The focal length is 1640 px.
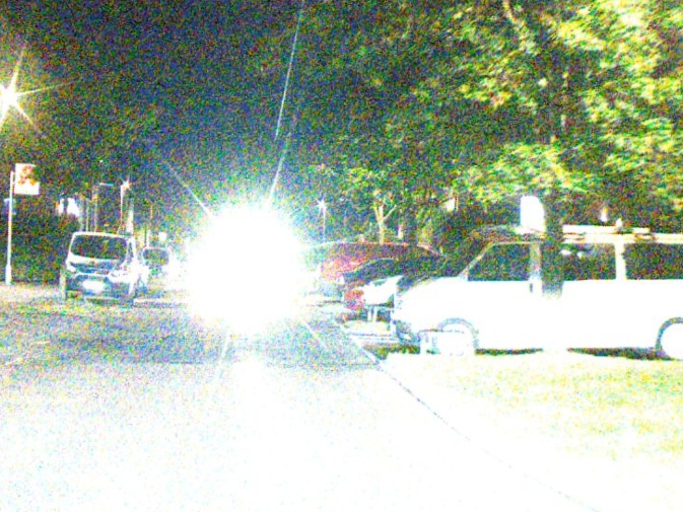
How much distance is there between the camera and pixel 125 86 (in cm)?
4046

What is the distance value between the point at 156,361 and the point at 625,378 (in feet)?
24.4

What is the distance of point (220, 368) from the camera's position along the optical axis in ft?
74.4

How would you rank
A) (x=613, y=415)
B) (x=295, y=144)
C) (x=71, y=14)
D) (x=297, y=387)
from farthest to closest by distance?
1. (x=295, y=144)
2. (x=71, y=14)
3. (x=297, y=387)
4. (x=613, y=415)

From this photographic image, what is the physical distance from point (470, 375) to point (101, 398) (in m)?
4.98

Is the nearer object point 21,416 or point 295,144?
point 21,416

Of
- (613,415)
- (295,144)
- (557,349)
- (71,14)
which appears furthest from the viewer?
(295,144)

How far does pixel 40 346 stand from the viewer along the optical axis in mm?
26878

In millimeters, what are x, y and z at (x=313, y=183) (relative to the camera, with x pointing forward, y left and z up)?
(66385, 1147, 2809)

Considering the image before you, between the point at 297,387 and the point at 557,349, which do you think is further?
the point at 557,349

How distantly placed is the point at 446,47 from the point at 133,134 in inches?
711

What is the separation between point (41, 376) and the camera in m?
19.9

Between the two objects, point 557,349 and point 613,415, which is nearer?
point 613,415

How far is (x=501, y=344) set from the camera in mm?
24257

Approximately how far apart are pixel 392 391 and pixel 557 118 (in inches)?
220

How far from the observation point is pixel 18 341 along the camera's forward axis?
1102 inches

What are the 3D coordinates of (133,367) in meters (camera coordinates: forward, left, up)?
(22.38, 2.85, -1.46)

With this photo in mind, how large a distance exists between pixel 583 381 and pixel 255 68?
724cm

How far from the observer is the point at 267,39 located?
2325 centimetres

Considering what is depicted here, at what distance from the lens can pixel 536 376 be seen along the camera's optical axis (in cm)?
2002

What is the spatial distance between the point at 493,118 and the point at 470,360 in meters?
3.24

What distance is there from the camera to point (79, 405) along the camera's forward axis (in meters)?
16.5

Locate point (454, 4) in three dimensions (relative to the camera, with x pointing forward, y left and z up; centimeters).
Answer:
(2618, -179, 382)
